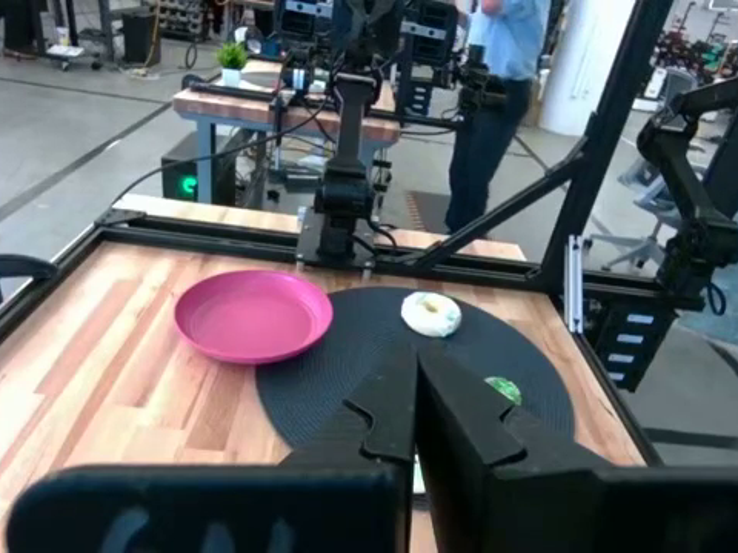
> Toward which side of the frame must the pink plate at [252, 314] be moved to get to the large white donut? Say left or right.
Right
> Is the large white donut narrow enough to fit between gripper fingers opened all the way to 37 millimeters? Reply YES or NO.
NO
